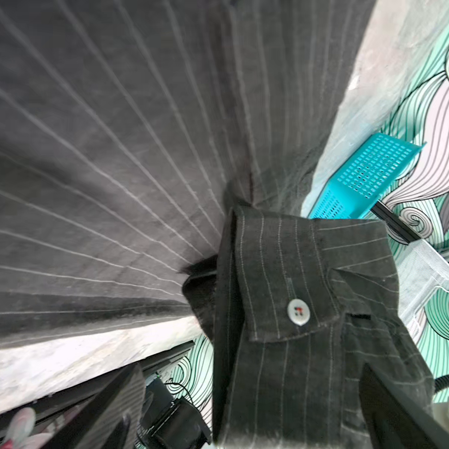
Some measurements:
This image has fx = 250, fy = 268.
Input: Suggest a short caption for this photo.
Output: Dark pinstriped garment close up
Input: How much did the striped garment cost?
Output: Can't tell from the photo.
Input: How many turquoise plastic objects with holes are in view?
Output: There is one.
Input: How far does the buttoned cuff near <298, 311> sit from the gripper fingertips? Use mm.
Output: 48
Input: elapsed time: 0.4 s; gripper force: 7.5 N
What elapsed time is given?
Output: The elapsed time given is 0.4 s.
